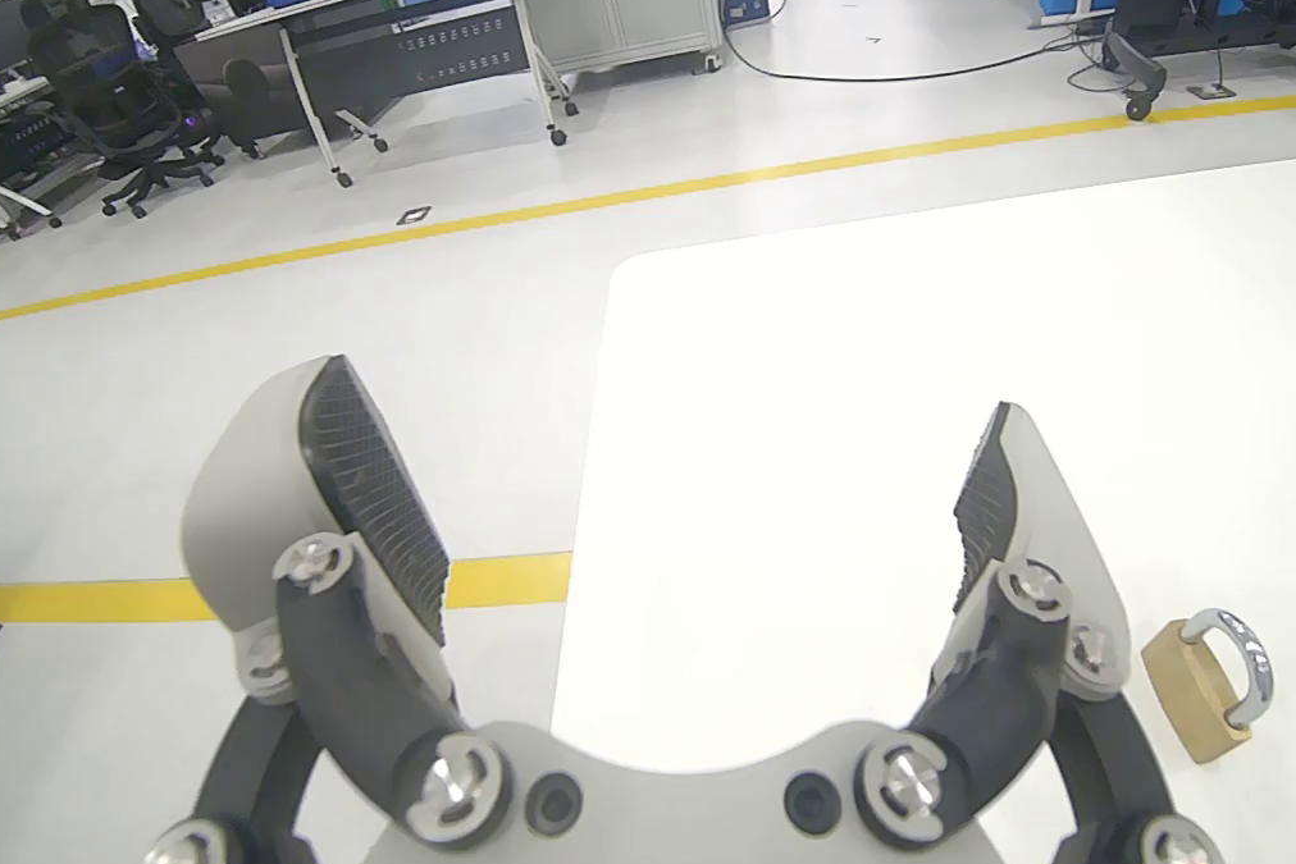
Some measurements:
> what depth is the padlock at
No need to be exact.
8 inches
